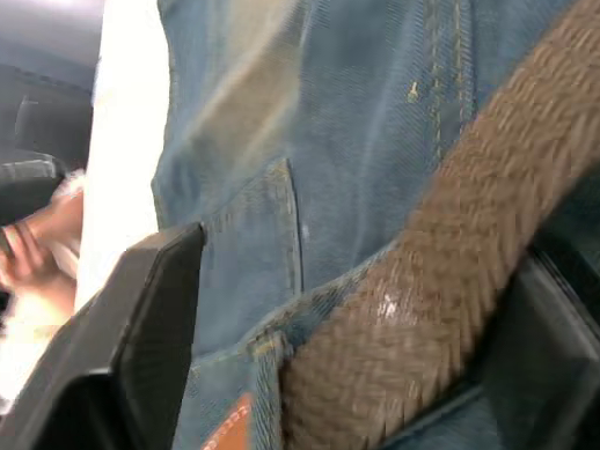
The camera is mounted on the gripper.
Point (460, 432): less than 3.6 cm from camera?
no

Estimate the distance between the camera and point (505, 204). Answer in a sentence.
It's about 7.0 cm away.

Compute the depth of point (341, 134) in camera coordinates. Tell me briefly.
13.4 cm, roughly.

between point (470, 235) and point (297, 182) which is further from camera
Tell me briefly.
Probably point (297, 182).

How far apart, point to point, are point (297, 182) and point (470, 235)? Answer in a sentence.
They're about 8.8 cm apart.

